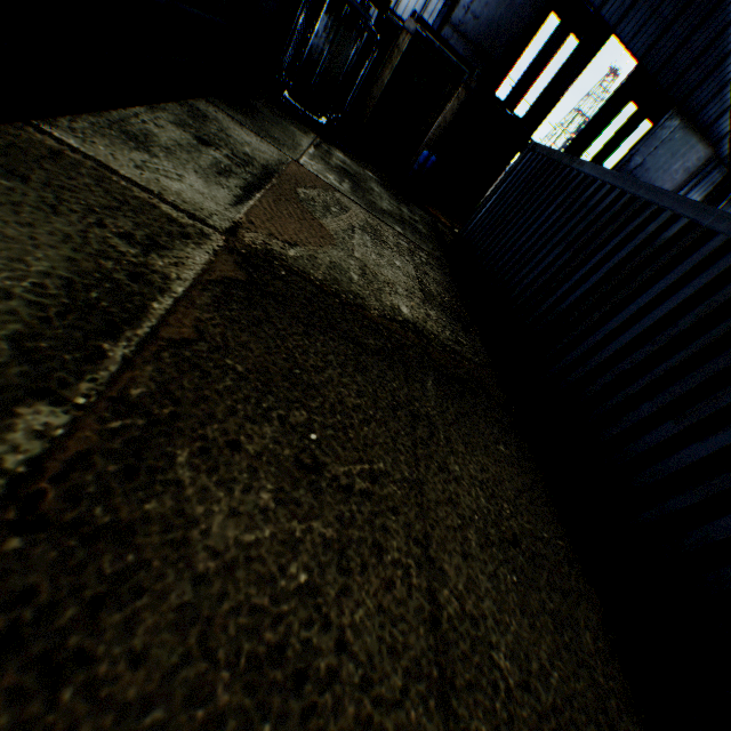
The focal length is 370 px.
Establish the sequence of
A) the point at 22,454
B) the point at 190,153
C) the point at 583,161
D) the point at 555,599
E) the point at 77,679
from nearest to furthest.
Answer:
the point at 77,679, the point at 22,454, the point at 555,599, the point at 190,153, the point at 583,161

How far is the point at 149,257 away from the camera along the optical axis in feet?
9.49

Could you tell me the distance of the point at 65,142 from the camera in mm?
3312

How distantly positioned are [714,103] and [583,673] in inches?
1260

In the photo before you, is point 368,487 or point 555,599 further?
point 555,599

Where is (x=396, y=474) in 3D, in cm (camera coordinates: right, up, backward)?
(24, -84, -281)

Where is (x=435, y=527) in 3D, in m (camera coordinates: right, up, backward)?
(0.51, -1.18, -2.67)

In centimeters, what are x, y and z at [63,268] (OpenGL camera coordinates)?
(-195, 62, -236)

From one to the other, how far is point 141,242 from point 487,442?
3748mm

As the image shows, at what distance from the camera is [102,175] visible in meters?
3.28

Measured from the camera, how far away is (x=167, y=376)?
225 centimetres

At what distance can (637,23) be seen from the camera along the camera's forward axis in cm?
1936

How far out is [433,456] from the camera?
10.6 ft

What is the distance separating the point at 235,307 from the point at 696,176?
3245 cm

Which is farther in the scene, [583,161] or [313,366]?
[583,161]

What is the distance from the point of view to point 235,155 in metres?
5.54

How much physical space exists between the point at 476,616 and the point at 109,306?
3090 millimetres

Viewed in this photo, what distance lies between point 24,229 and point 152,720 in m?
2.84

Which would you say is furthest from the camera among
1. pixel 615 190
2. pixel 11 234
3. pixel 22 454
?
pixel 615 190

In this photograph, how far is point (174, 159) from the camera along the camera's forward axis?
4301 mm

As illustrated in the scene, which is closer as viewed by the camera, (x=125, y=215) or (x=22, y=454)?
(x=22, y=454)

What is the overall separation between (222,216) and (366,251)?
98.1 inches

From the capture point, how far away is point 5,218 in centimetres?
237
